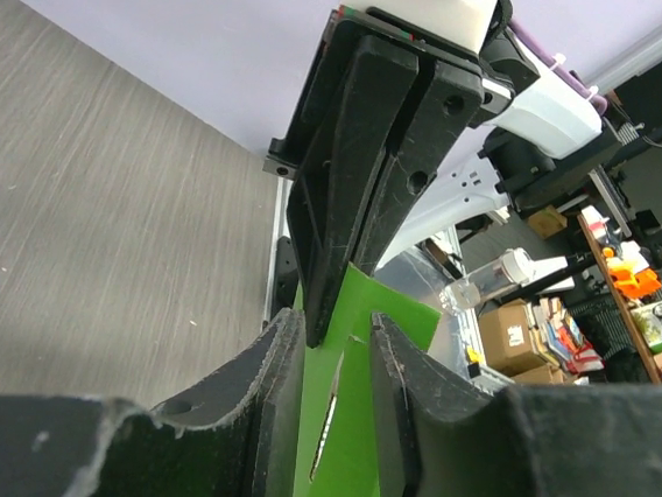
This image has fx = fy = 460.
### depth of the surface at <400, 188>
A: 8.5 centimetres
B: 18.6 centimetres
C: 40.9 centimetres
B

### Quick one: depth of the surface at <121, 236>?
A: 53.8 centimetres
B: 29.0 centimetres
A

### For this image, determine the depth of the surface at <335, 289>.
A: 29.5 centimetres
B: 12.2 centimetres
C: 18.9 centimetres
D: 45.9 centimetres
C

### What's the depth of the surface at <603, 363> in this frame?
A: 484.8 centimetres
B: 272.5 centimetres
B

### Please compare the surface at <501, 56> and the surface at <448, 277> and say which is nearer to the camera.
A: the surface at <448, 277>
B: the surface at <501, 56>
B

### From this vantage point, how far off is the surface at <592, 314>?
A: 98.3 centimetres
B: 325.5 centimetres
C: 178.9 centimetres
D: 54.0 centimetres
B

